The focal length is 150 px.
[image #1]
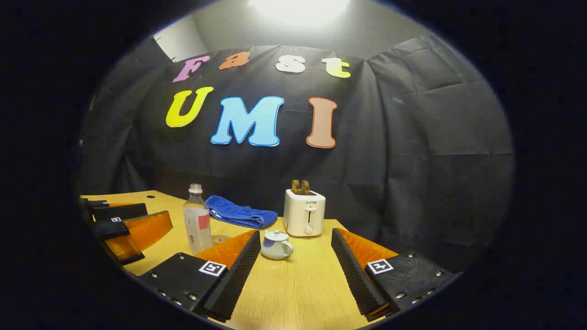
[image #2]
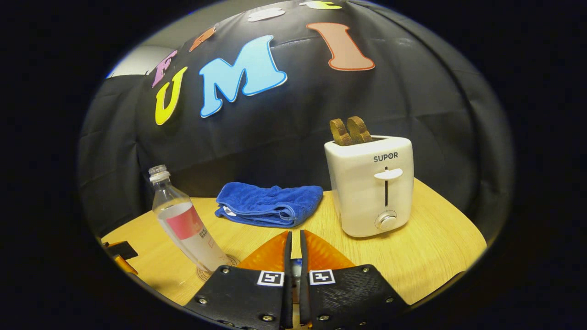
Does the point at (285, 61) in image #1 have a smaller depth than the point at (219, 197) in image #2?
No
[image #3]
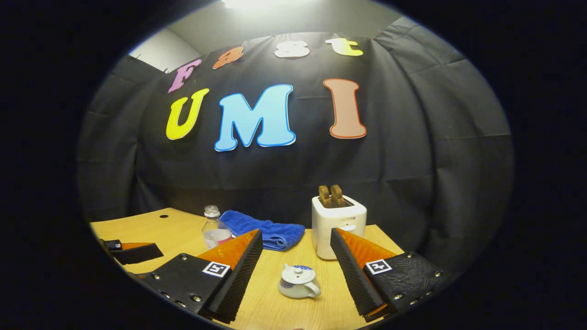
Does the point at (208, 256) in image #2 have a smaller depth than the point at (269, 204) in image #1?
Yes
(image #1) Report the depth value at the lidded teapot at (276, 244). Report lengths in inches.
11.9
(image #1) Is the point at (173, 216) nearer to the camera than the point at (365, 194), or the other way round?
point at (173, 216)
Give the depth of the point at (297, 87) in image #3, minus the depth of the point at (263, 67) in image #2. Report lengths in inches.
7.7
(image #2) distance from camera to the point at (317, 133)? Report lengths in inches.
15.5
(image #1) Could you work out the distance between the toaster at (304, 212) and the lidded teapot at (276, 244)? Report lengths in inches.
6.3
